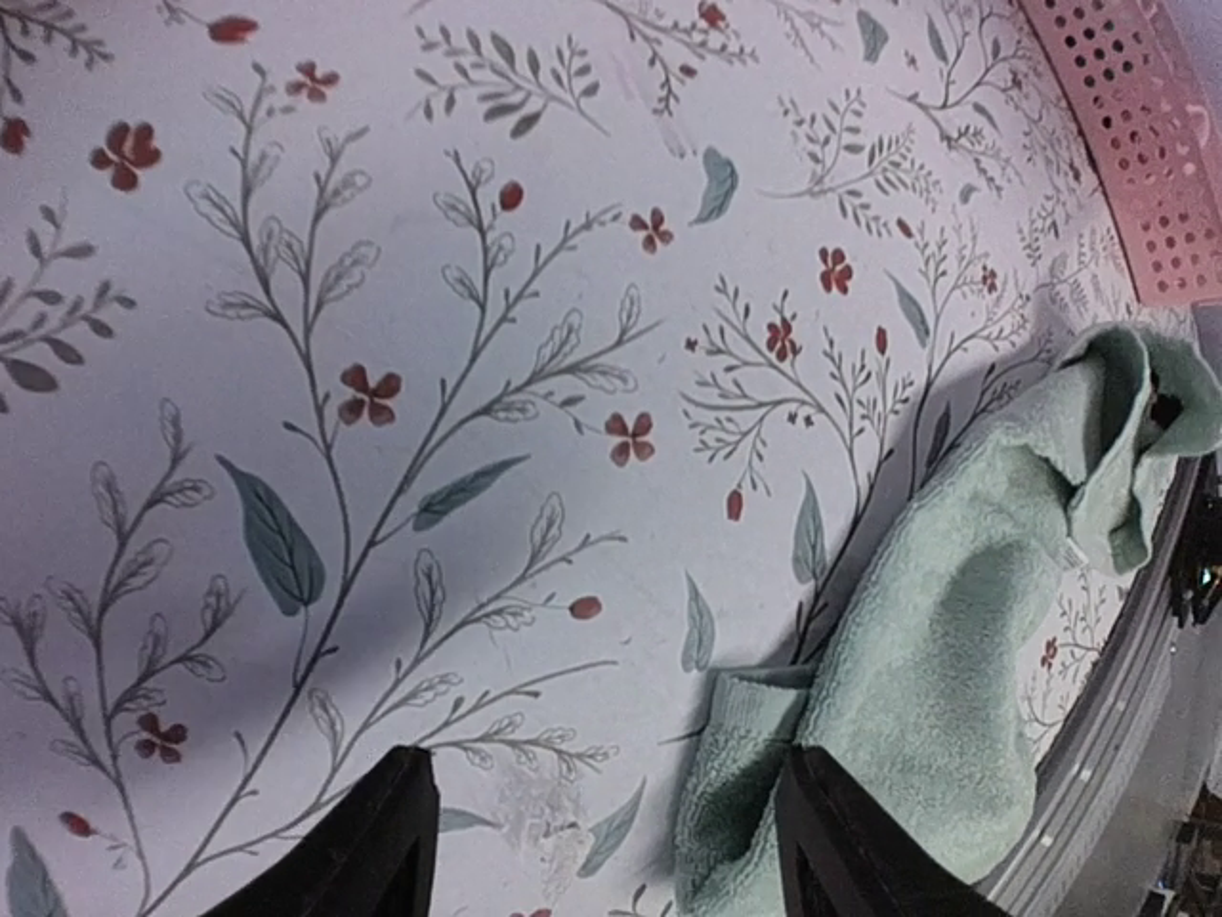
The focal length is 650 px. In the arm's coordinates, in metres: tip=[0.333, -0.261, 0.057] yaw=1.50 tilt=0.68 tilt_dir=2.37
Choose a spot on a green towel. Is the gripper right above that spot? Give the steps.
Green towel: at (1054, 486)
Spot straight below the gripper: (502, 690)
Gap right in the picture ≈ 0.229 m
Gap up in the picture ≈ 0.044 m
Picture right, in the arm's axes = (cos(yaw), sin(yaw)) = (cos(1.50), sin(1.50)) = (0.071, 0.997)
Picture up, in the arm's axes = (-sin(yaw), cos(yaw)) = (-0.997, 0.071)
Move = gap right × picture right + gap up × picture up = 0.229 × (0.071, 0.997) + 0.044 × (-0.997, 0.071) = (-0.028, 0.231) m
Target = tip + move = (0.333, -0.261) + (-0.028, 0.231) = (0.305, -0.030) m
Length of the move = √((-0.028)² + 0.231²) = 0.233 m
Lined up (within 0.02 m)? 0.233 ≥ 0.02, so no
